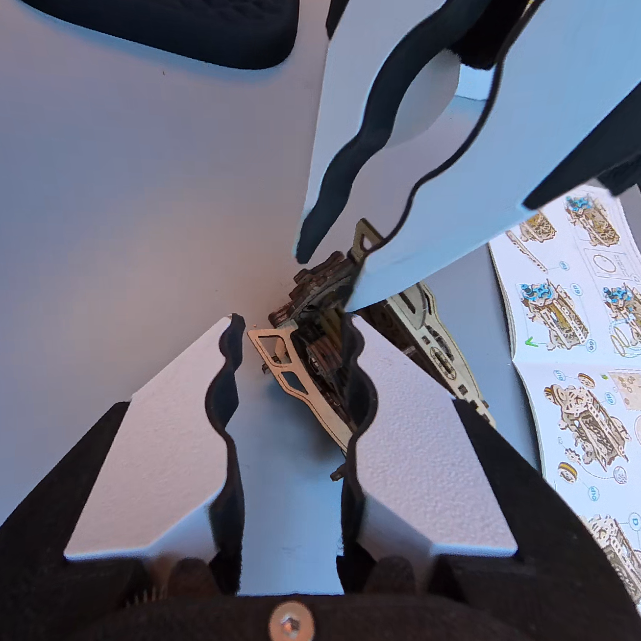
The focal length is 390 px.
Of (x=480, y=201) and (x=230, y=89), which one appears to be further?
(x=230, y=89)

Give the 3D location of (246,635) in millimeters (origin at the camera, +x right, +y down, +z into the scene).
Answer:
(-9, 40, 46)

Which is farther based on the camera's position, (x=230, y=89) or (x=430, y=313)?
(x=230, y=89)

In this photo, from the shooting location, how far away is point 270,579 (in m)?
0.163

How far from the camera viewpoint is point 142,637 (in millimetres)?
45

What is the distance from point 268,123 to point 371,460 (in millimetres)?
246

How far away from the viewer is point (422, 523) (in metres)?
0.065

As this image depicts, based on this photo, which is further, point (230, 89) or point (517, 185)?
point (230, 89)

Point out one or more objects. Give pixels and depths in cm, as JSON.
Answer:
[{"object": "instruction sheet", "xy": [622, 416], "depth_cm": 25.4}, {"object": "model", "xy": [316, 360], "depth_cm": 16.1}]

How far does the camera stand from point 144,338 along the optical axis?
7.38 inches

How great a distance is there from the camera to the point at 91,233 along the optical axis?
0.200 meters

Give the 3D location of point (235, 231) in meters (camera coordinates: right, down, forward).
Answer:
(-0.049, -0.049, 0.226)

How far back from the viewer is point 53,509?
64 millimetres

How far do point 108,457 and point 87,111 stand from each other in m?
0.228

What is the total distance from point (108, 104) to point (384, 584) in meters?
0.274

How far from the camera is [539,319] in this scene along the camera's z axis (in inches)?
10.36

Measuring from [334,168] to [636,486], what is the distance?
262 mm

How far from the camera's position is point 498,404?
23.7 cm
